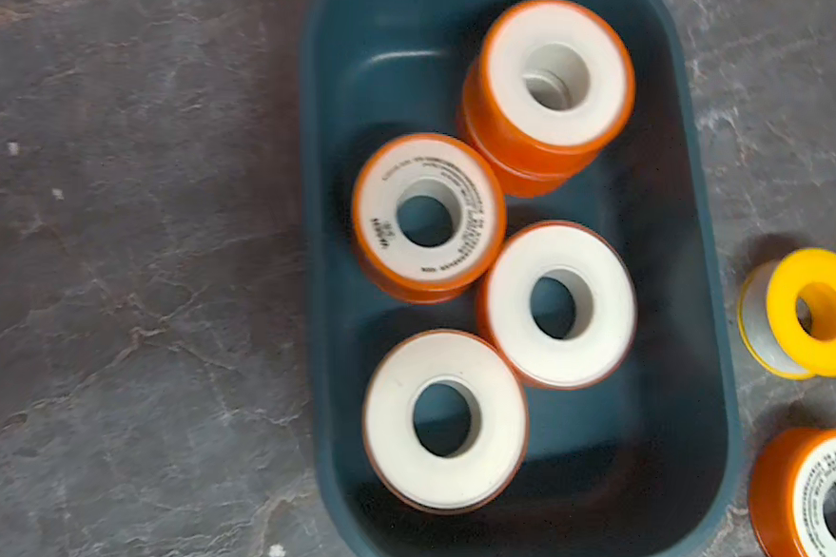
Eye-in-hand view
the labelled roll at (x=448, y=484) how wide
Tell me briefly.
=> 0.070 meters, roughly.
How far away does the labelled roll at (x=448, y=484) sit from the point where this was shot? Tell me briefly.
=> 0.265 meters from the camera.
